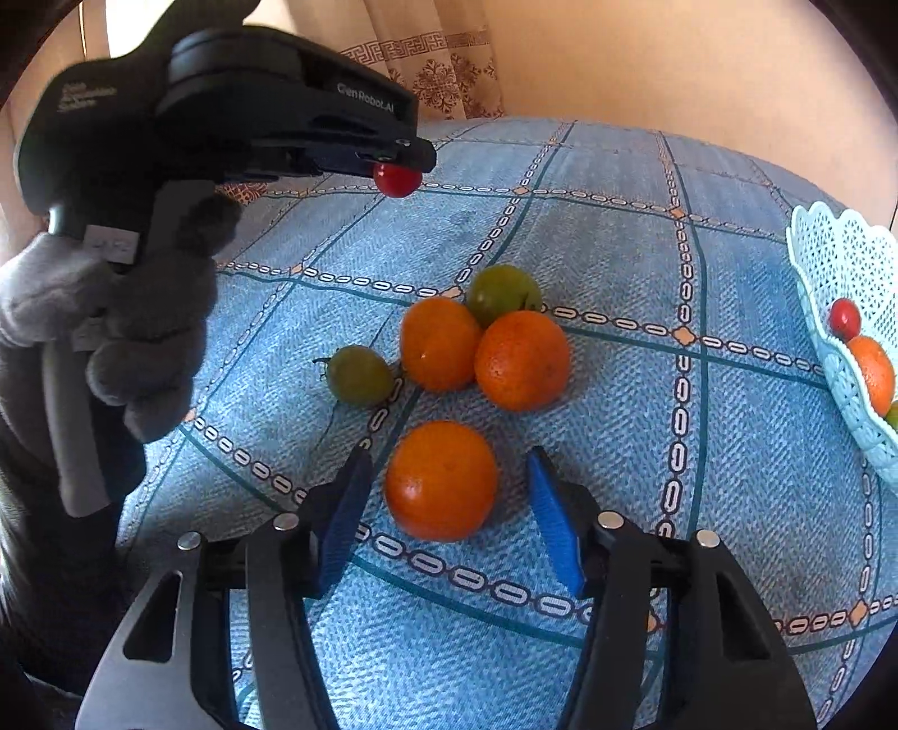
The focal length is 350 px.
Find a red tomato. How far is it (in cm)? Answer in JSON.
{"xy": [394, 181], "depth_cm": 16.1}
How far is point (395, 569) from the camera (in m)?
0.110
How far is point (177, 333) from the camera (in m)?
0.085
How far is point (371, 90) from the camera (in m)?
0.076
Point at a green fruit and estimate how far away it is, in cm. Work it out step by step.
Location: (500, 290)
Endpoints: (466, 304), (535, 281)
Apparent size = √((535 − 466)² + (304 − 281)²) = 73 px
True size ≈ 3.3 cm
Distance = focal length × true size / apparent size = 350 × 3.3 / 73 = 15.8 cm
